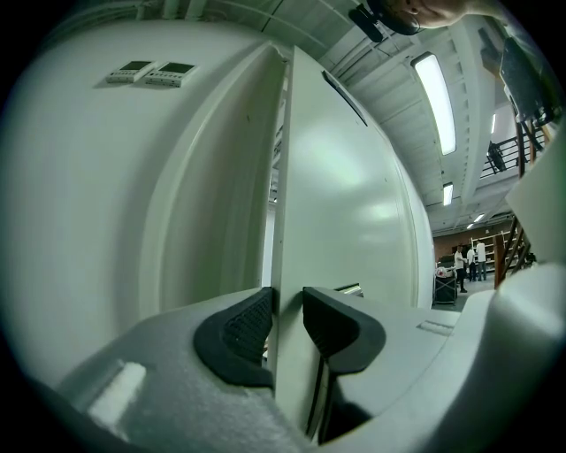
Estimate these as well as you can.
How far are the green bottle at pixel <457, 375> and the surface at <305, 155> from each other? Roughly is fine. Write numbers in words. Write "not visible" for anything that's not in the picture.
not visible
